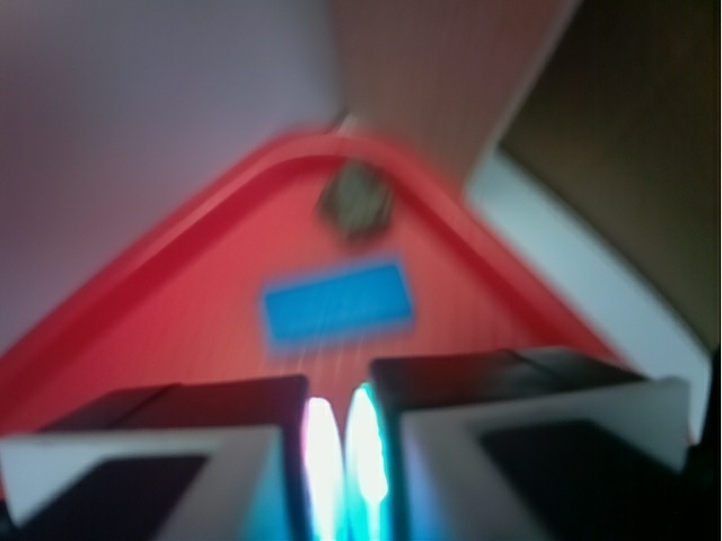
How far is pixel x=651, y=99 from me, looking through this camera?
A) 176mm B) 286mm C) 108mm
C
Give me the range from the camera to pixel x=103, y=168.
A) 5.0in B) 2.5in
A
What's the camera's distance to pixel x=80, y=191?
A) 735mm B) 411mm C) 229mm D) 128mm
D
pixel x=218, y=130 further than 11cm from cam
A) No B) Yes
B
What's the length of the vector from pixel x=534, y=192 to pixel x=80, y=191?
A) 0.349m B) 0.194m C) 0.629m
B
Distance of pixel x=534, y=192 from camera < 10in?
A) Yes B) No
A
